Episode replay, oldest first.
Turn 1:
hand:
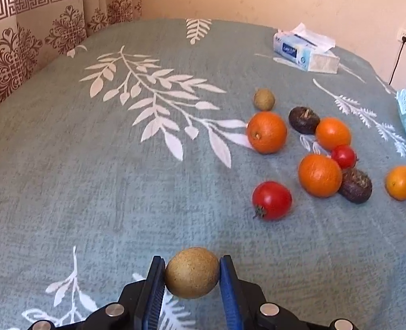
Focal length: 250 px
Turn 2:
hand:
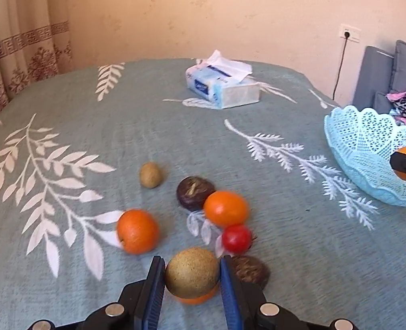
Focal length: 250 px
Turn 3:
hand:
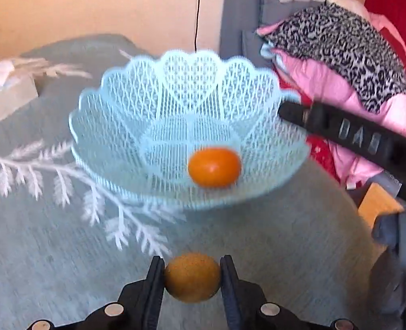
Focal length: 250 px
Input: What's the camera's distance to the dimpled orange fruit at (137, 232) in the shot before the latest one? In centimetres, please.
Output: 19.0
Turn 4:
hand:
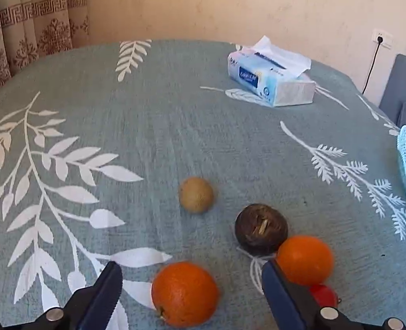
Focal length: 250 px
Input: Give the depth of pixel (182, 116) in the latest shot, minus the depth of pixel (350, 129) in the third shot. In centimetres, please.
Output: 19.9
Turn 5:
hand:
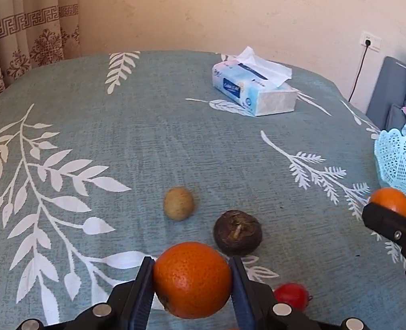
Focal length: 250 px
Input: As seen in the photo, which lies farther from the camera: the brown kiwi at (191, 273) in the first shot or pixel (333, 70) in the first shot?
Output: pixel (333, 70) in the first shot
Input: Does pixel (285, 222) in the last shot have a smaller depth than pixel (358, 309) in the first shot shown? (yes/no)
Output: No.
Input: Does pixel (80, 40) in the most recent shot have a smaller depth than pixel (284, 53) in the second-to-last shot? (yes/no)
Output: No.
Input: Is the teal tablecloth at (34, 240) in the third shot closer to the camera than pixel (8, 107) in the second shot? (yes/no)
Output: Yes.
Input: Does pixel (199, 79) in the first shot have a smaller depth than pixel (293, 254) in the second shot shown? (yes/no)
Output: No.
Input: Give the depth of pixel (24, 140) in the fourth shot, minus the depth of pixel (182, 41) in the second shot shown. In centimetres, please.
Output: -86.2
